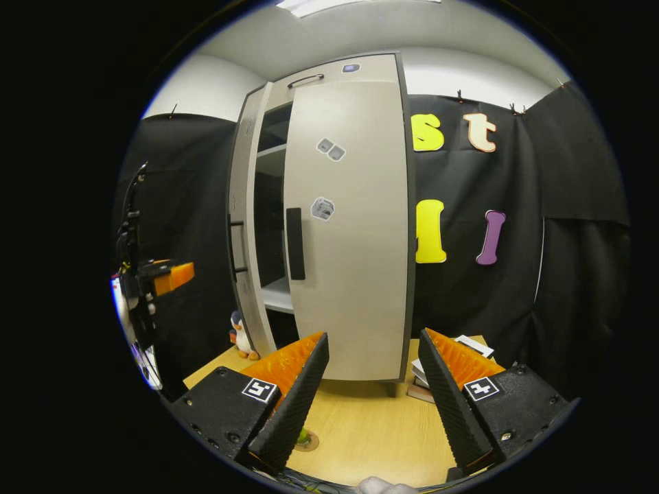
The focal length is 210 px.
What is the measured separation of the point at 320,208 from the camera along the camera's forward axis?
39.4cm

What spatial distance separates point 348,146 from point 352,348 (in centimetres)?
50.0

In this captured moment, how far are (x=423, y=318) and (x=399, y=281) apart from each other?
654 millimetres

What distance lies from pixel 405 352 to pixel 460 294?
1.969ft

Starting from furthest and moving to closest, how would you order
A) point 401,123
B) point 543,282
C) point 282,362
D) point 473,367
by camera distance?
point 543,282 > point 401,123 > point 282,362 > point 473,367

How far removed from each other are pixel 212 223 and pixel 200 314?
0.655 metres

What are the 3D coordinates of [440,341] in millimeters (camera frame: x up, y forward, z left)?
(-71, 109, -71)

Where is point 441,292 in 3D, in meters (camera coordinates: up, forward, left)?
(-0.237, 0.841, -0.513)

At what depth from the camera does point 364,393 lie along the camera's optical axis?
504 millimetres

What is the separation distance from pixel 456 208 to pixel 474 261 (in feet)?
0.955

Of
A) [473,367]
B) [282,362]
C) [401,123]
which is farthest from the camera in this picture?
[401,123]

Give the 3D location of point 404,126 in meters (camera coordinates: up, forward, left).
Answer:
(0.307, 0.355, -0.144)

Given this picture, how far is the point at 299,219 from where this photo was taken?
379 millimetres

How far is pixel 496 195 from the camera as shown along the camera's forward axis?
0.699 metres

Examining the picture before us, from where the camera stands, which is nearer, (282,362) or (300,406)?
(300,406)

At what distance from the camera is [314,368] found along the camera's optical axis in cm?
10.7

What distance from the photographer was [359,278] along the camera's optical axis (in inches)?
15.92

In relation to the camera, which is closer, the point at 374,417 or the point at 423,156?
the point at 374,417

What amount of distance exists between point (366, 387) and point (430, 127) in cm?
128.8

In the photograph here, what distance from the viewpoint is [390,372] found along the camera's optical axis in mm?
422

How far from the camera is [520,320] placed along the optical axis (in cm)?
68.4

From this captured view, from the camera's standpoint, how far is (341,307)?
41.7 cm

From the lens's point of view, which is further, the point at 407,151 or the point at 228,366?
the point at 228,366
